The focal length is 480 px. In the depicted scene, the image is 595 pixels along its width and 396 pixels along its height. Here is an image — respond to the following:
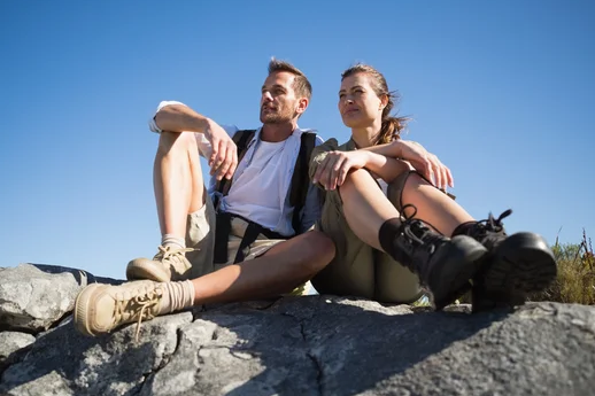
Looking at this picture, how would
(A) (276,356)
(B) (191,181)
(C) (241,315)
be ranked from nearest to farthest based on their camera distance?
(A) (276,356) < (C) (241,315) < (B) (191,181)

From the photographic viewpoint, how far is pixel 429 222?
2.55 meters

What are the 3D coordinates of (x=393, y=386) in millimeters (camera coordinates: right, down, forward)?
(371, 729, 1895)

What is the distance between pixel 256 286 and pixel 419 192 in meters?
1.09

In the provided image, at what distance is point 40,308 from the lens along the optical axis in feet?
10.6

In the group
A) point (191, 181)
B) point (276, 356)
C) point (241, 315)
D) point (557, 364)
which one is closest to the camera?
point (557, 364)

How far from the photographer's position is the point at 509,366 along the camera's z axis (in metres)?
1.86

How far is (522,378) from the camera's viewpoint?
1814mm

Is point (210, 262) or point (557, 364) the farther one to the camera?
point (210, 262)

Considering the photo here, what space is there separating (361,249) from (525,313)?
979 millimetres

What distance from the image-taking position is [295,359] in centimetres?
226

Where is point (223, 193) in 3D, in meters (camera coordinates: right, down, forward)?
(-0.60, -0.04, 3.86)

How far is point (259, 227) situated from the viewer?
350cm

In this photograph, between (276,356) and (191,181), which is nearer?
(276,356)

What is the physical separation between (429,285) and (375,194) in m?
0.68

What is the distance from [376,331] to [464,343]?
44cm

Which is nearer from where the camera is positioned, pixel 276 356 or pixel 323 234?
pixel 276 356

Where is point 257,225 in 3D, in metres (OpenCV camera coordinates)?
(-0.29, 0.20, 3.51)

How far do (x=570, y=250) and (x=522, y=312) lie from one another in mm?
5449

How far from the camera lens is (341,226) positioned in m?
2.92

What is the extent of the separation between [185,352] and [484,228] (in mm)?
1547

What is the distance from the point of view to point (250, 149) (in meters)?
4.00

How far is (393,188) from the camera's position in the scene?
113 inches
